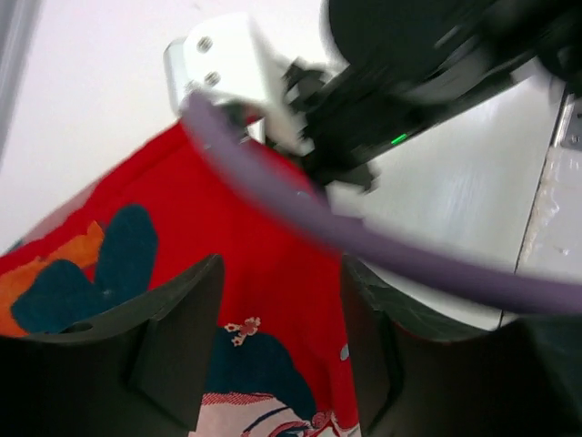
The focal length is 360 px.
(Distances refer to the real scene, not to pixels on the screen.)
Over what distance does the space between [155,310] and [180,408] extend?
31mm

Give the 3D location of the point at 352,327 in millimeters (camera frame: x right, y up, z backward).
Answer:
(20, -35, -119)

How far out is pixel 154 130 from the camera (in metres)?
0.473

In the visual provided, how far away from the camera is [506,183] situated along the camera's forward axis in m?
0.441

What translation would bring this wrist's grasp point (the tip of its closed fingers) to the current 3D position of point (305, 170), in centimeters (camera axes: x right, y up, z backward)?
(1.3, 4.8, -6.3)

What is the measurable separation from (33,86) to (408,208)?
0.536m

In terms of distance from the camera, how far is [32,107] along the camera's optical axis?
0.486 meters

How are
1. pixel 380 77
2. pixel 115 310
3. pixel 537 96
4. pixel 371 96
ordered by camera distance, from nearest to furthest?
pixel 115 310 → pixel 380 77 → pixel 371 96 → pixel 537 96

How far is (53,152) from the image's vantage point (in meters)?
0.483

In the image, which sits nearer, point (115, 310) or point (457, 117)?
point (115, 310)

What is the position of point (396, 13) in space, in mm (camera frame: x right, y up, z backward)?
(36, 73, -122)

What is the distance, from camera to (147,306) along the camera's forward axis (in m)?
0.091

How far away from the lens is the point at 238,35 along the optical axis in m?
0.171

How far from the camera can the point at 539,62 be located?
0.505 feet

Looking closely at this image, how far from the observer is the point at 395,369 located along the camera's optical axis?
6.9cm

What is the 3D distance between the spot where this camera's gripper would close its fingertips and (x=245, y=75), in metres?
0.090

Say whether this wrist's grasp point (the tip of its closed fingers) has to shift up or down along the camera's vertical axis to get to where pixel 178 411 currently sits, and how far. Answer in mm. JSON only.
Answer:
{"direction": "down", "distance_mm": 35}

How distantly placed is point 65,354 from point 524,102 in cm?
53.2

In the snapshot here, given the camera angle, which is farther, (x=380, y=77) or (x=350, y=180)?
(x=350, y=180)

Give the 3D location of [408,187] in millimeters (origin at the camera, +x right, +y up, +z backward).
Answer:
(146, 46, -449)

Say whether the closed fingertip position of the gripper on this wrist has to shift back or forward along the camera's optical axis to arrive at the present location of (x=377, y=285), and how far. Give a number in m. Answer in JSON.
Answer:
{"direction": "back", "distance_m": 0.044}

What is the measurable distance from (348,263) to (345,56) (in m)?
0.079

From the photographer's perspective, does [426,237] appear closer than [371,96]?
No

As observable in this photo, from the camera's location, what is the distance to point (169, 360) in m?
0.090

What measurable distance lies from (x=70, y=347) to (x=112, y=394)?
18 mm

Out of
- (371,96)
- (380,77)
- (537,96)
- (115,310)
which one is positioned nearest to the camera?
(115,310)

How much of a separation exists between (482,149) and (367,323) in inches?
16.90
